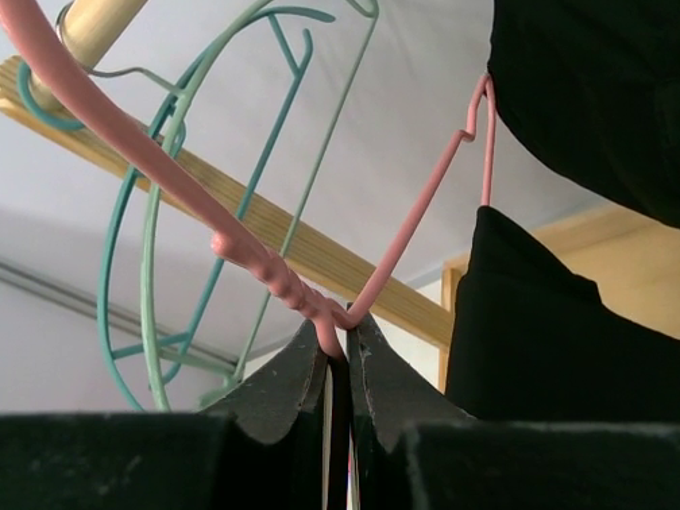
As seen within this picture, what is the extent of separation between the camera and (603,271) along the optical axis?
605mm

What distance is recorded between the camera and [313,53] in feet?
1.779

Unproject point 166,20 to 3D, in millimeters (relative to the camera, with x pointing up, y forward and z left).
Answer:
(234, 524, 173)

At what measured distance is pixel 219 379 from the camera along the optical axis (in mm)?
1108

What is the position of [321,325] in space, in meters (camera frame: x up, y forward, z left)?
(-0.015, 0.115, 0.004)

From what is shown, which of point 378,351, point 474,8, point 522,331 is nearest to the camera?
point 378,351

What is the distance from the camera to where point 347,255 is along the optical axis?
54.1 cm

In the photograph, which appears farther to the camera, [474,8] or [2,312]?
[2,312]

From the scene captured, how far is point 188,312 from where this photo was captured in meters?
0.979

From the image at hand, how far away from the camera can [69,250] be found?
0.843m

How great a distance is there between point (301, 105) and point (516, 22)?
1.030 feet

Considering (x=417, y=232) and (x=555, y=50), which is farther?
(x=417, y=232)

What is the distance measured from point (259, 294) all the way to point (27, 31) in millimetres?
859

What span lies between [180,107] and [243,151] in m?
0.313

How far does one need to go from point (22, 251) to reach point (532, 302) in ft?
2.819

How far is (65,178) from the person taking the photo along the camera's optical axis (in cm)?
71.4

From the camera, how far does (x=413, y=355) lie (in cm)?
76.6
